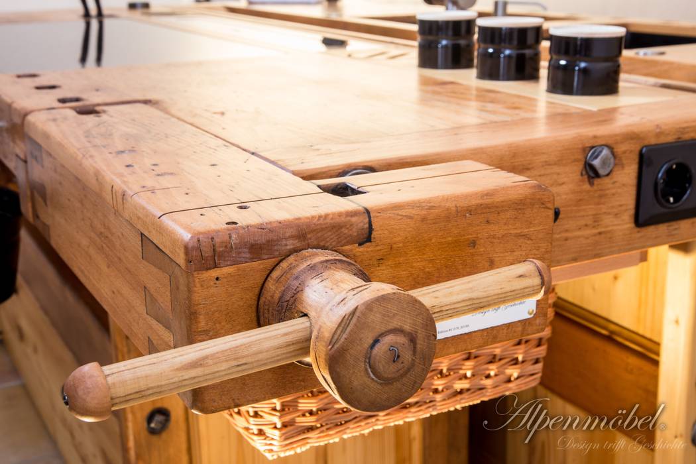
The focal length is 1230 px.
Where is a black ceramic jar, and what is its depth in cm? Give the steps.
Location: (585, 59)
Endpoints: (546, 85), (625, 32)
Size in pixels = √((625 − 546)² + (85 − 32)²) = 95 px
Real size ≈ 11.3 cm
Depth = focal length × real size / size in pixels = 1230 × 11.3 / 95 = 146.3 cm
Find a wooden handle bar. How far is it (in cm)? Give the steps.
Location: (272, 347)
Endpoints: (63, 398), (546, 273)
Size in pixels = √((546 − 63)² + (398 − 273)²) = 499 px
Real size ≈ 36.6 cm
Depth = focal length × real size / size in pixels = 1230 × 36.6 / 499 = 90.2 cm
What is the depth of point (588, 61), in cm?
146.2
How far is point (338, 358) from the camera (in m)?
0.91
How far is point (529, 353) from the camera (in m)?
1.40
